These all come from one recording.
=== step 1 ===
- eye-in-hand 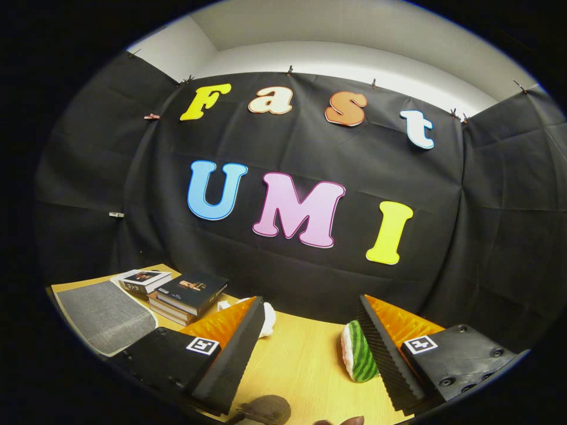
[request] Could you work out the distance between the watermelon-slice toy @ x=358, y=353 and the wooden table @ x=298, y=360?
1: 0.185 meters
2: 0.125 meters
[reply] 1
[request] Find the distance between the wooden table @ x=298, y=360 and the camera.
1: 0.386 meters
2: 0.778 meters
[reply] 1
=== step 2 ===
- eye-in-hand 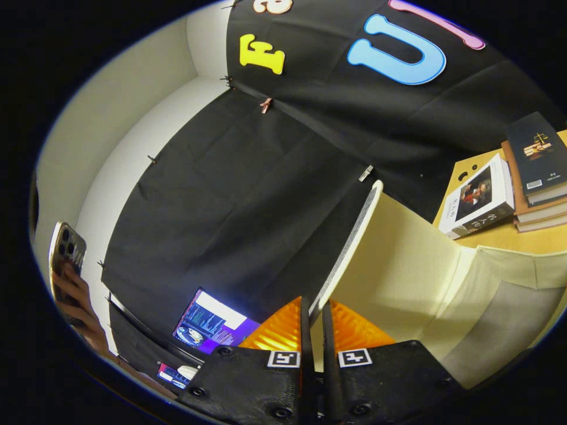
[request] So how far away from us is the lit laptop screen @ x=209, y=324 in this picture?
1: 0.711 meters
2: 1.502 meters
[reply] 1
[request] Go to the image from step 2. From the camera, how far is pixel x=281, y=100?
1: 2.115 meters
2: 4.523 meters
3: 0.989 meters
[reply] 3
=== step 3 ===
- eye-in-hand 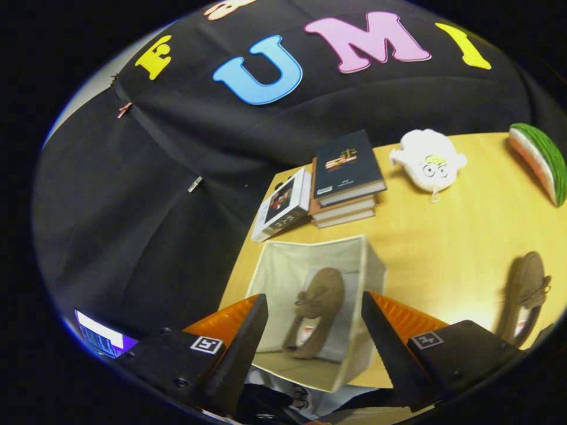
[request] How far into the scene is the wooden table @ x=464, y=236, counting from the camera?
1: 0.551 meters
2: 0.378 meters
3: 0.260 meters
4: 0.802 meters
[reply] 3
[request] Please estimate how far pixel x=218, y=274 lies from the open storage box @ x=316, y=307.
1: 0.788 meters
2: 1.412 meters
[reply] 1
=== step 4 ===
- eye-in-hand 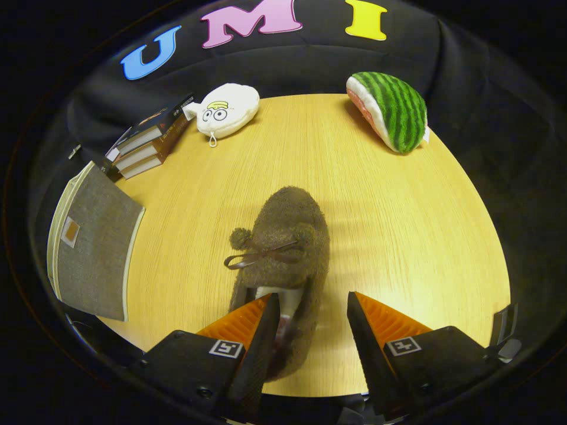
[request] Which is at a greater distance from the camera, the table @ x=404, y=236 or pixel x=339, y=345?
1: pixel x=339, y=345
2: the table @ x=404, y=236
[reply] 2
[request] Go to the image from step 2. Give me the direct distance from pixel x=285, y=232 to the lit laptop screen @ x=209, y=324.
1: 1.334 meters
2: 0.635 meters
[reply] 2
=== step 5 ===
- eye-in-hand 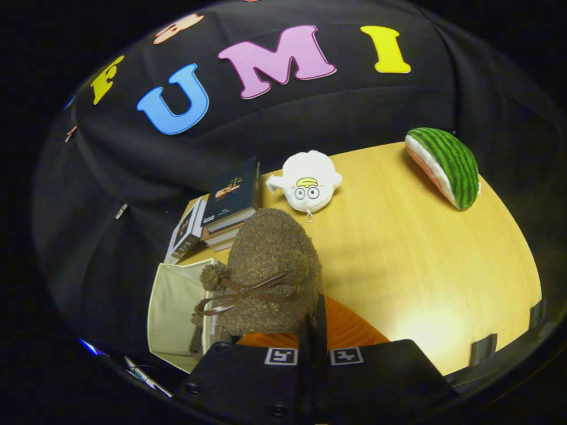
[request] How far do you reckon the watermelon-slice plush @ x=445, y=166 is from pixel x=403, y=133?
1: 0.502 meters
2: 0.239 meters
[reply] 1
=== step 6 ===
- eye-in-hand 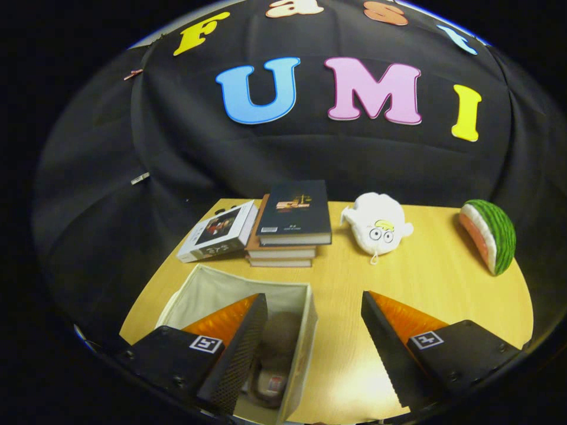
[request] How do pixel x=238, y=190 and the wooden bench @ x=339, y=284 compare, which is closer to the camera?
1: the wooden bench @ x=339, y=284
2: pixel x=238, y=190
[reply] 1
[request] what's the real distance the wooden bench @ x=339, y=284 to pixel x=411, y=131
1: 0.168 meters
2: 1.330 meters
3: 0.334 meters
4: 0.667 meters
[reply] 4
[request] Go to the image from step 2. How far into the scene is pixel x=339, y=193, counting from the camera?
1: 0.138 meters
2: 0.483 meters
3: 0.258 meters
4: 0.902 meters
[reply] 4
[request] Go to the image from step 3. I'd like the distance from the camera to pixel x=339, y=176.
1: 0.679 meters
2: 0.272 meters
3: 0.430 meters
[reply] 3
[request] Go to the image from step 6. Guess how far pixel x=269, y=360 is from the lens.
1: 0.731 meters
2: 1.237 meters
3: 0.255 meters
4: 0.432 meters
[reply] 3
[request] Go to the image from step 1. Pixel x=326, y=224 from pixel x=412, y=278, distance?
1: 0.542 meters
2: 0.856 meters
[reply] 1
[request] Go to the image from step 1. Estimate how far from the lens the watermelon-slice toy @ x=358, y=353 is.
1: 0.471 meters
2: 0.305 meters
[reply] 2
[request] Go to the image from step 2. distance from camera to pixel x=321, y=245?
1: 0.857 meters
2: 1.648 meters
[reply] 1
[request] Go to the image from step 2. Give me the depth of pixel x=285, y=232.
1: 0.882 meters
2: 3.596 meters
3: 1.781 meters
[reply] 1
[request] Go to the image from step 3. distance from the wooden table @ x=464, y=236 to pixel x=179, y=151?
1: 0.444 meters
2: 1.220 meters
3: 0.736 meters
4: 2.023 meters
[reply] 2
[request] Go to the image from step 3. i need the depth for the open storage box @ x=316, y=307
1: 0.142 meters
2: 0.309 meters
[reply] 2
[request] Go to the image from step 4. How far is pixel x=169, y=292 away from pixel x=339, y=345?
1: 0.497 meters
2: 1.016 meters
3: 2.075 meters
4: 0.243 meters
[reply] 4
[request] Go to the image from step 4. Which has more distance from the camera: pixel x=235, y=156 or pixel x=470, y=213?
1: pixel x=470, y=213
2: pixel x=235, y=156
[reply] 2
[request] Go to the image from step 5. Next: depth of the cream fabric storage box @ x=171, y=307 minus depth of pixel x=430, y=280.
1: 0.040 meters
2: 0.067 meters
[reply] 2
